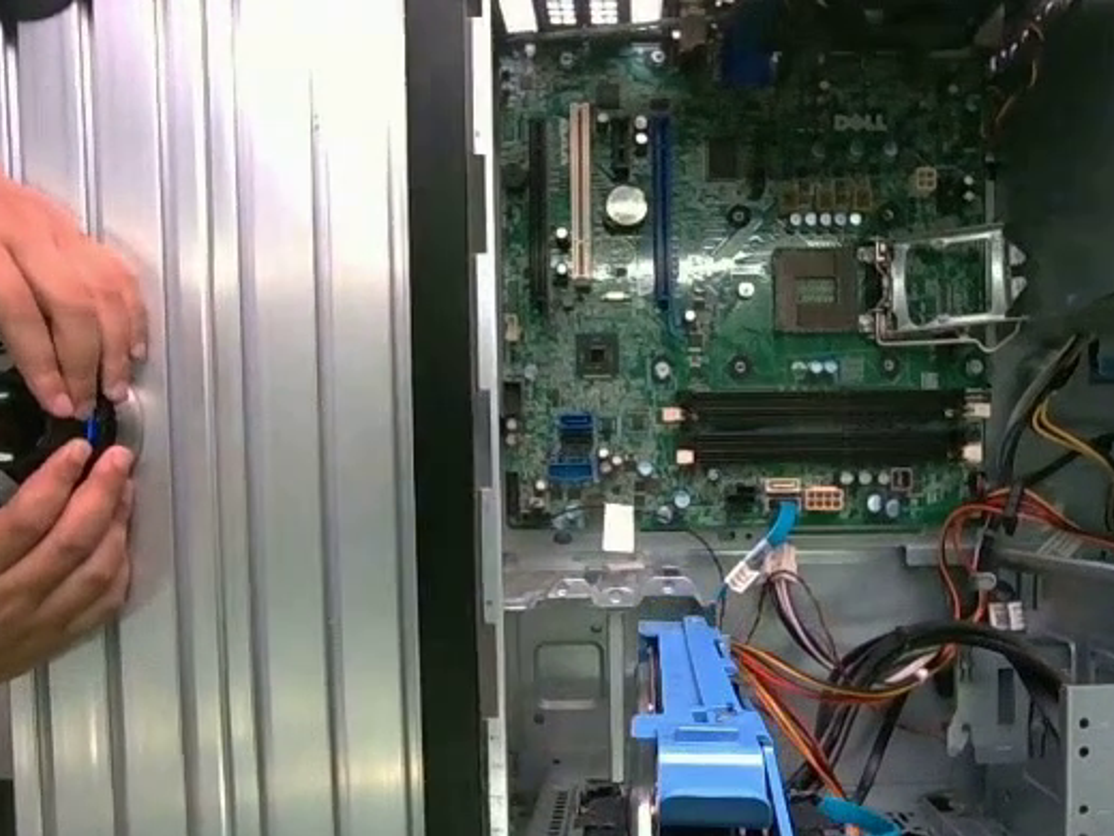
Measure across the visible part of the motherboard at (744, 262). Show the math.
Real size ~ 23.4 cm
Opposite edges: (744, 52), (744, 524)
Size in pixels = 524 - 52 = 472 px
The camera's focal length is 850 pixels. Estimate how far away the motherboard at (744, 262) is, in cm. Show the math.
Depth = focal length * real size / size in pixels = 850 * 23.4 / 472 = 42.1 cm
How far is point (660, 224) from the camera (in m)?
0.420
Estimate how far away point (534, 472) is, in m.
0.426
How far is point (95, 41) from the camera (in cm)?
43.3
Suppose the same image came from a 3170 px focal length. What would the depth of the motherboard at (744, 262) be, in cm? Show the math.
Depth = focal length * real size / size in pixels = 3170 * 23.4 / 472 = 157.2 cm
